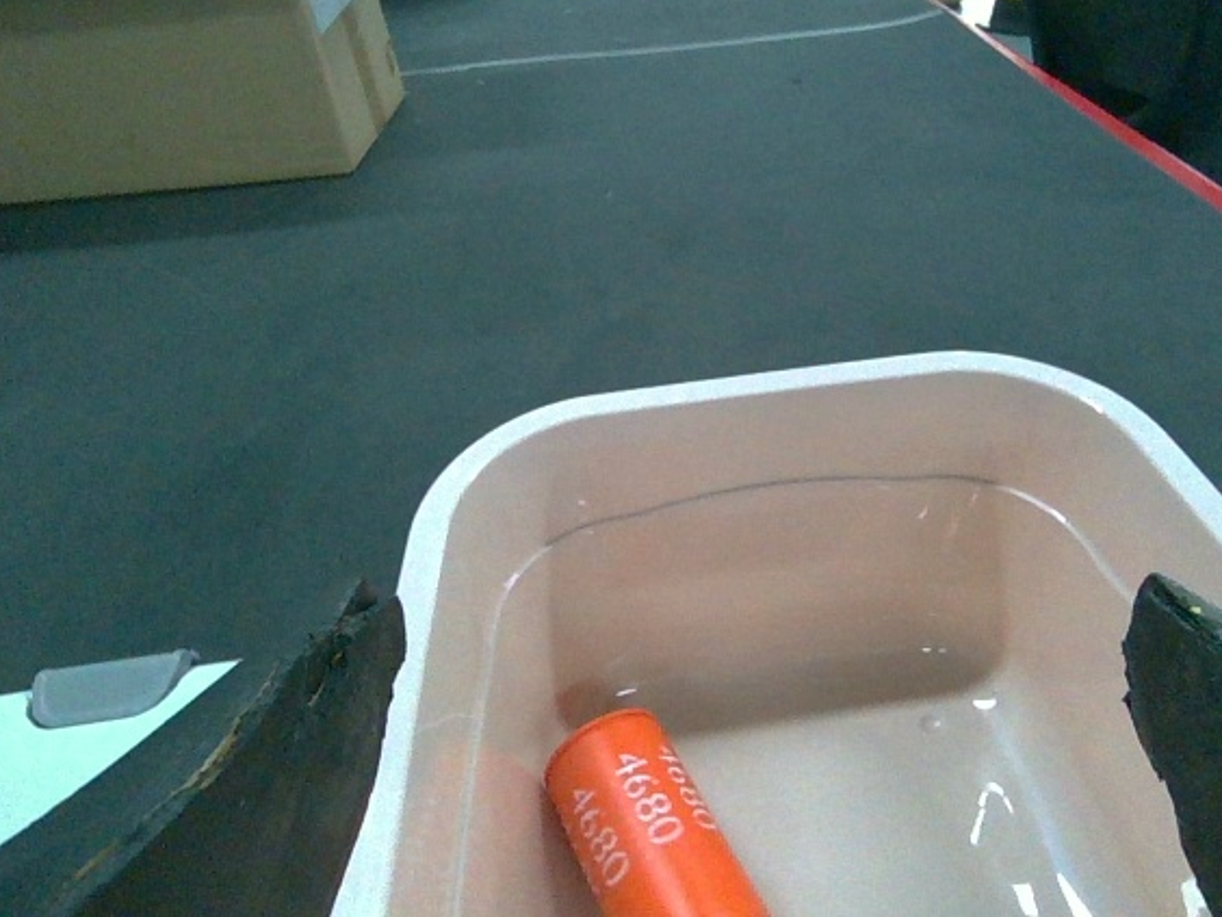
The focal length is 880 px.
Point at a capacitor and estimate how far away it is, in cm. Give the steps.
Position in the image: (651, 824)
Opposite edges: (584, 873), (704, 803)
Size in pixels = √((704 - 584)² + (873 - 803)²) = 139 px
Actual size ≈ 4.5 cm
Depth = focal length × actual size / size in pixels = 880 × 4.5 / 139 = 28.5 cm
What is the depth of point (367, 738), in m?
0.092
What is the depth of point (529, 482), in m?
0.298
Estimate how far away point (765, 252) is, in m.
0.716
